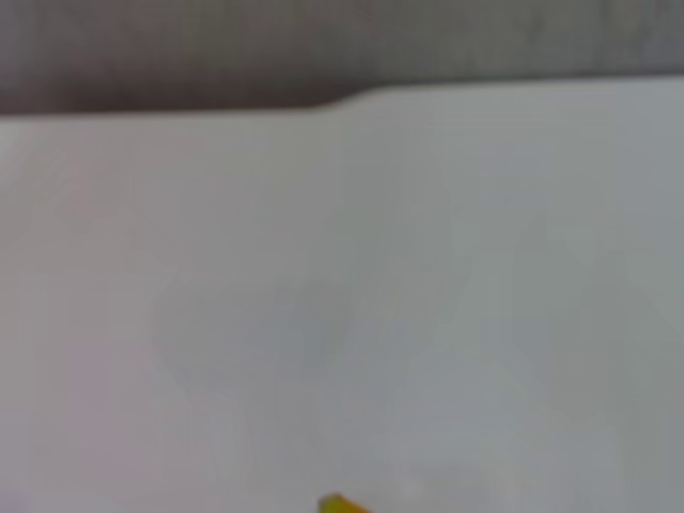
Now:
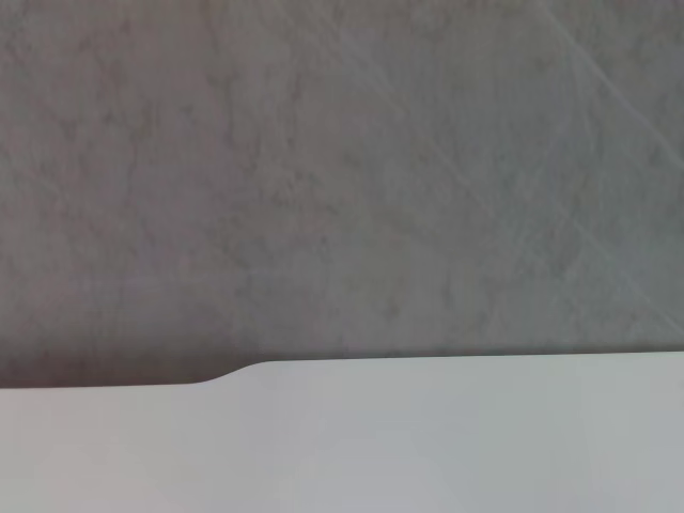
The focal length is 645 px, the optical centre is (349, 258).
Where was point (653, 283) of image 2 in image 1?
out of view
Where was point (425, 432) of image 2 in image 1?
[563, 158]
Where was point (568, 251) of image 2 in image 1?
out of view
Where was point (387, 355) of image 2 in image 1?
[521, 77]
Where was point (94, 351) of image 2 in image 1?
[204, 74]
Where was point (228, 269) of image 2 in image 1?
out of view
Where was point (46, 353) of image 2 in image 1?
[155, 76]
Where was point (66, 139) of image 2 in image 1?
out of view
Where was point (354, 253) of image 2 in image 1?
out of view
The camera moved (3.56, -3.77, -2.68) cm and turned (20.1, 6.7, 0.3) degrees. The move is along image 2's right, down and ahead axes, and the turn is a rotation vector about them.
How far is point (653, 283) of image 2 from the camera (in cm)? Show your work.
Match in image 1: out of view, so can't triangulate
Estimated depth ≈ 48.2 cm
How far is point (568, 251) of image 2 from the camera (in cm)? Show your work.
Match in image 1: out of view, so can't triangulate
Estimated depth ≈ 46.9 cm
